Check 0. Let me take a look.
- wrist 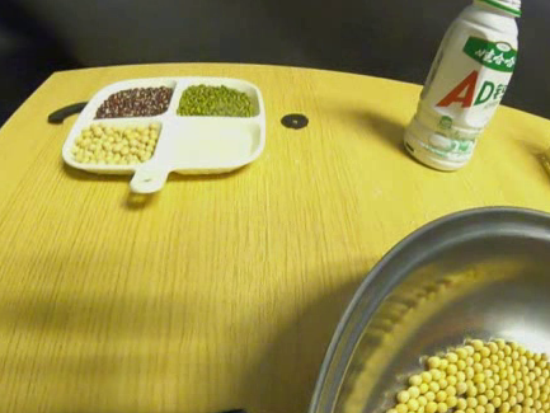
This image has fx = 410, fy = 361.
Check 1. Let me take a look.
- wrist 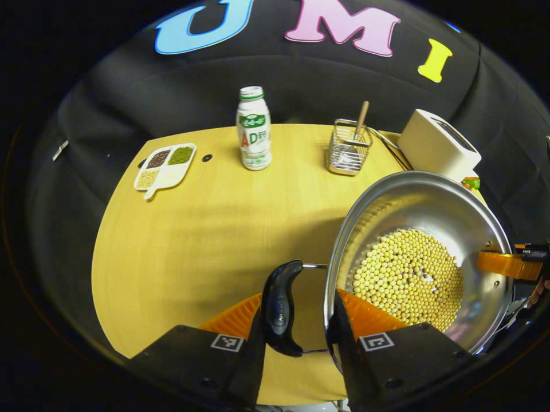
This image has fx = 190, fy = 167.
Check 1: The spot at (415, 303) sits 13 cm from the camera.
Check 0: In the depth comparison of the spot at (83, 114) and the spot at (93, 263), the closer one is the spot at (93, 263).
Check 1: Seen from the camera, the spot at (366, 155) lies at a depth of 33 cm.
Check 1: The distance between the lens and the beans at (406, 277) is 16 cm.
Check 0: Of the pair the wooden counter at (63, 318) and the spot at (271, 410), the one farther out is the wooden counter at (63, 318).
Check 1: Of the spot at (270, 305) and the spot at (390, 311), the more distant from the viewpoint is the spot at (390, 311).
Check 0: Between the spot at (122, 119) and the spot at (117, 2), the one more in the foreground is the spot at (122, 119).
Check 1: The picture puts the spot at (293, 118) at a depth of 55 cm.
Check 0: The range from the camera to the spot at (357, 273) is 24 cm.
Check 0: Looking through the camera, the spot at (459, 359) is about 19 cm away.
